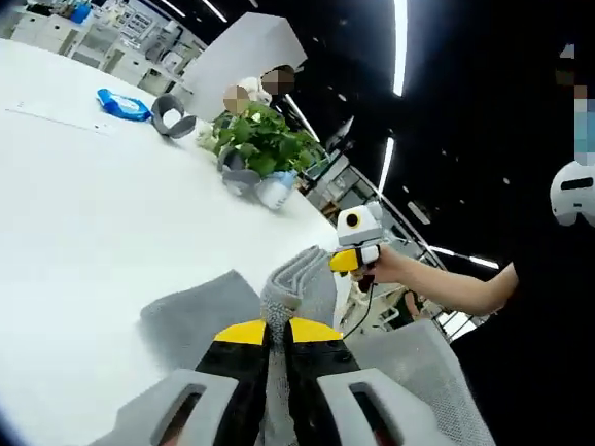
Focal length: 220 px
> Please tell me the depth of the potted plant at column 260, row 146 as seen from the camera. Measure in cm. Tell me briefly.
Estimated at 66.5 cm.
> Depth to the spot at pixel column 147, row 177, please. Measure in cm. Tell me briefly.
Maybe 31.6 cm.
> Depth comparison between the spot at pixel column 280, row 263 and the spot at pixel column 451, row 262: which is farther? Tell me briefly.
It's the spot at pixel column 451, row 262.
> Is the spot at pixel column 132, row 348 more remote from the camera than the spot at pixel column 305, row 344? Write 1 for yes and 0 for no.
1
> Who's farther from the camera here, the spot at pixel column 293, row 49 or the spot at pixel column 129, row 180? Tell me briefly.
Farther: the spot at pixel column 293, row 49
